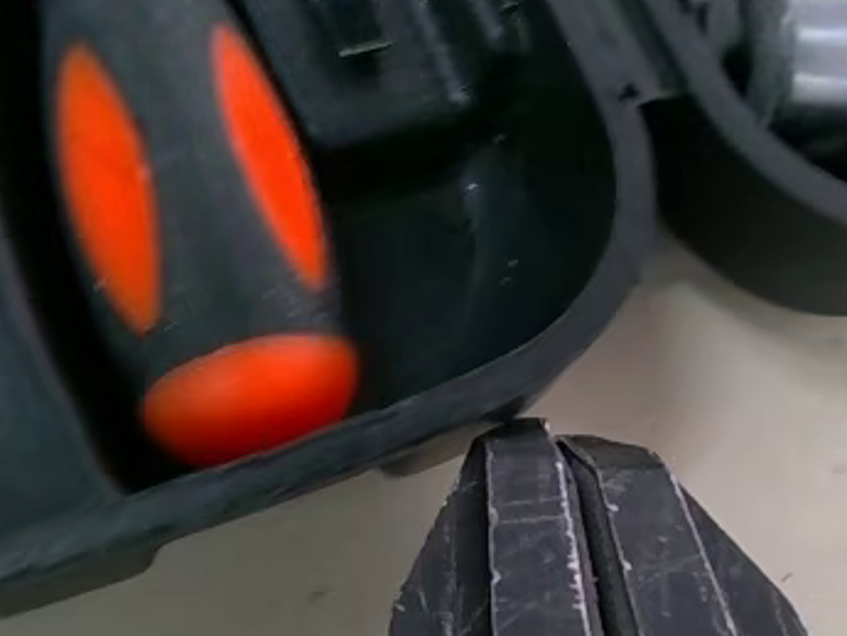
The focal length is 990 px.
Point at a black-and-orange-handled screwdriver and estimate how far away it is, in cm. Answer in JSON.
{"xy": [200, 244], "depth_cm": 10.3}
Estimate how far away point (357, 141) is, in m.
0.125
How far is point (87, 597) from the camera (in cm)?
10.7
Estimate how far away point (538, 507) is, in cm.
7.8
